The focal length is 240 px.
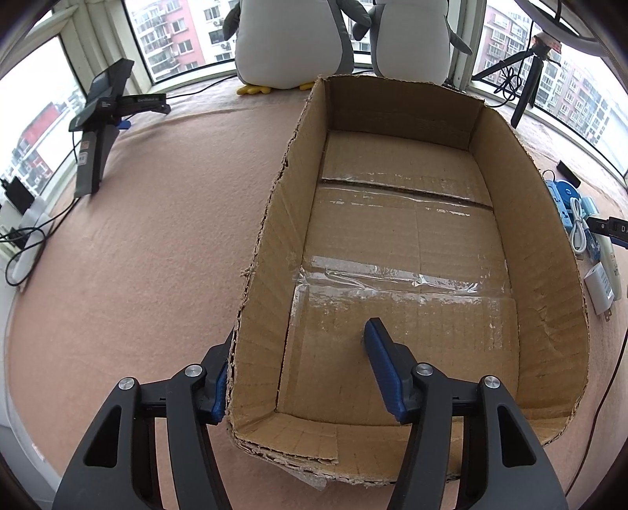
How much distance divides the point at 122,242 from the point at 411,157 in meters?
0.282

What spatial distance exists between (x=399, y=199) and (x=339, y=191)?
46 mm

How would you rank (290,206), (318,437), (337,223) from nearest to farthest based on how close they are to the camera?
(318,437)
(290,206)
(337,223)

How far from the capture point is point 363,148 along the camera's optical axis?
197mm

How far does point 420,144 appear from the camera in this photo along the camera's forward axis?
19.9cm

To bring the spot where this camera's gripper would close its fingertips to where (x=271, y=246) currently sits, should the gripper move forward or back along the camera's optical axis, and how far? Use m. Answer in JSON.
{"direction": "back", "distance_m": 0.031}

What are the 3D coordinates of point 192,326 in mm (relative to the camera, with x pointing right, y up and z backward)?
(-76, -43, -140)

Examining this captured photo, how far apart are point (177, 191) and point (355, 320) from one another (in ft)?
0.640

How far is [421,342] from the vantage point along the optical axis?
4.75 inches

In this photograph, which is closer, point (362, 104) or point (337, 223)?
point (337, 223)

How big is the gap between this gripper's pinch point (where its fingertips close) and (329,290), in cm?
2.3

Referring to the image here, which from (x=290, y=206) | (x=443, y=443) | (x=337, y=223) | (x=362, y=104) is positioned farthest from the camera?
(x=362, y=104)

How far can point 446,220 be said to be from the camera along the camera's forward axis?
159 millimetres

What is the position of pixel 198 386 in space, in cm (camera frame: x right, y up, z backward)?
(-3.8, -4.3, -6.8)

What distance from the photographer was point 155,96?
0.777 feet

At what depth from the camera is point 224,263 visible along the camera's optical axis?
0.160 meters

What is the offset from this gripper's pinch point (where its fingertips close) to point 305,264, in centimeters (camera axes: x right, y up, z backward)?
(-0.2, 3.3, -1.9)

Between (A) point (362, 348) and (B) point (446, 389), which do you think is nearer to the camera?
(B) point (446, 389)

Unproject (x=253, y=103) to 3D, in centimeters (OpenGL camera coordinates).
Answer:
(-7.6, 21.6, -27.4)

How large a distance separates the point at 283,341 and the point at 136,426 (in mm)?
87

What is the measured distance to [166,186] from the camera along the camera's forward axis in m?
0.206

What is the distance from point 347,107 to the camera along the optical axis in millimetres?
192

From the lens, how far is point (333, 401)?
4.33 inches

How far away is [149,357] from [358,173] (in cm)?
21.0

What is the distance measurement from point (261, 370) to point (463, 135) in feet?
0.861

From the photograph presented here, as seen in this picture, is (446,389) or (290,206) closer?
(446,389)

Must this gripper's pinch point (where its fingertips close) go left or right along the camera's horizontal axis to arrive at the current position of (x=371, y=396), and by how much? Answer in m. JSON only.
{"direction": "right", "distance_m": 0.033}
